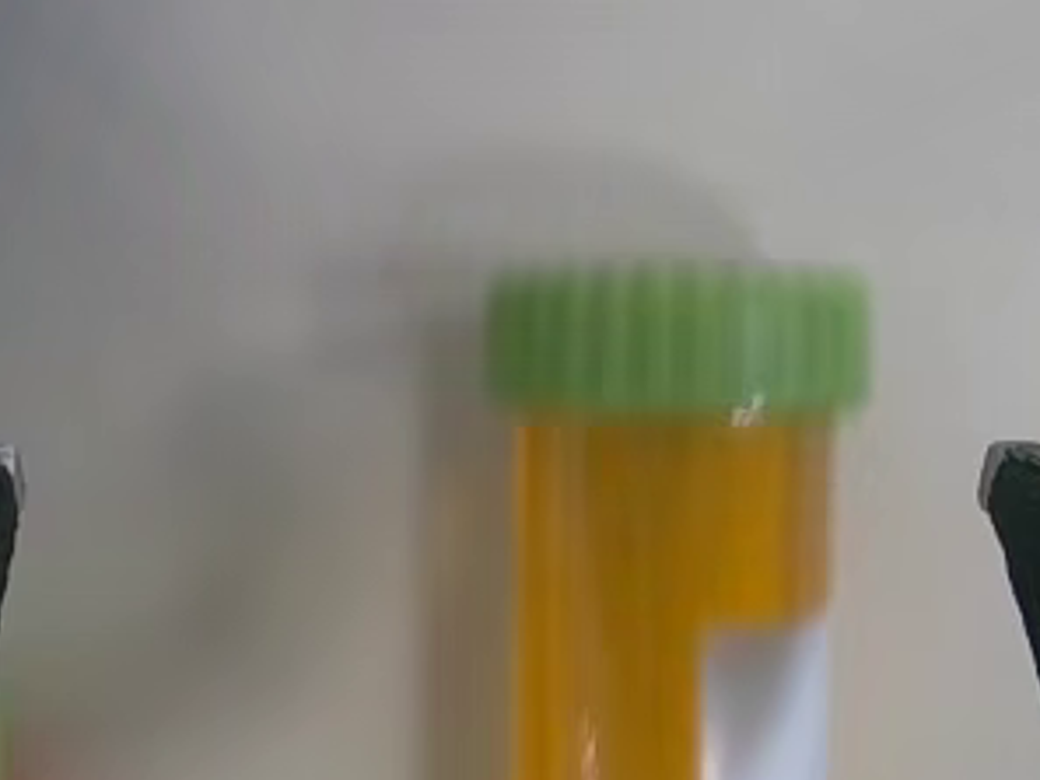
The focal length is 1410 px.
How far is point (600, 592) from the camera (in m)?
0.132
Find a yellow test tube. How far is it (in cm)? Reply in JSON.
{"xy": [677, 396], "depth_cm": 12.5}
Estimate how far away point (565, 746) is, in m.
0.134
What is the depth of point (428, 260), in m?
0.148
